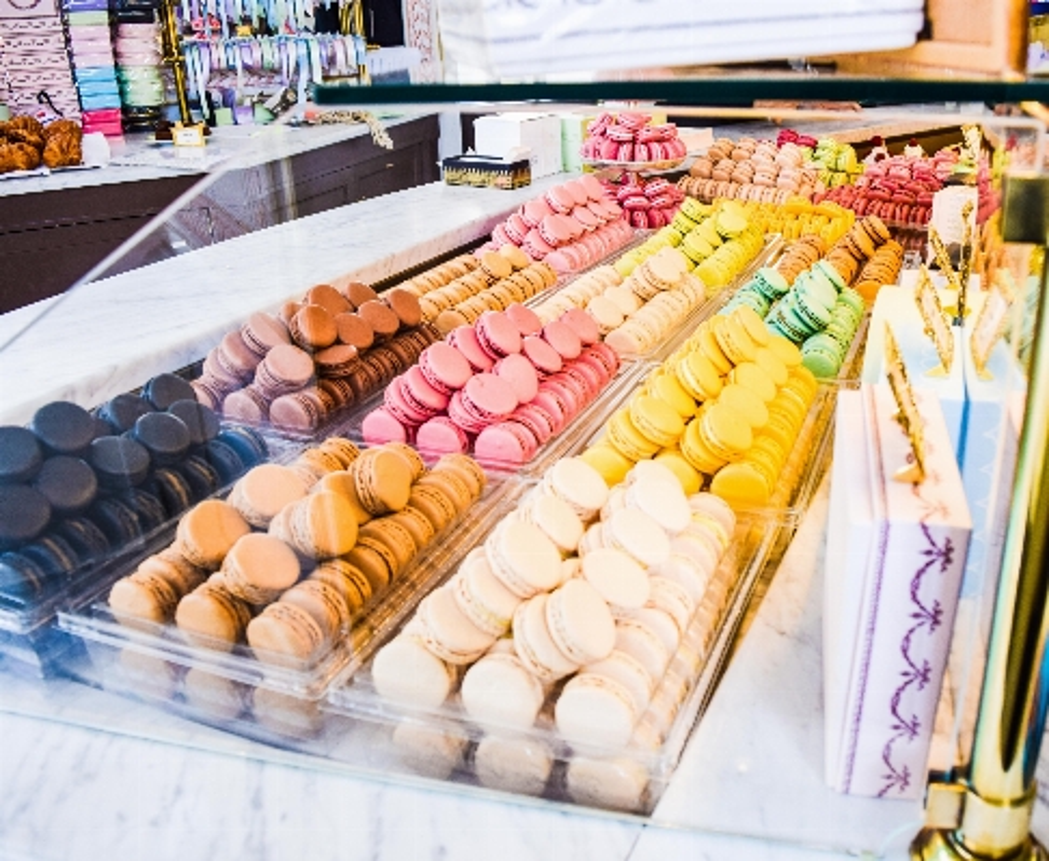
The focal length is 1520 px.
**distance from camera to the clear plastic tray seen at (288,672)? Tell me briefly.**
837mm, roughly.

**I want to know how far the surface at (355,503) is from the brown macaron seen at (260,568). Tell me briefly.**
Straight line: 93mm.

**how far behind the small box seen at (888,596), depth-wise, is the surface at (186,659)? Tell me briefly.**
About 164mm.

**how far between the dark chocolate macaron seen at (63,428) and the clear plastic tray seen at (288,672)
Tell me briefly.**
My estimate is 240mm.

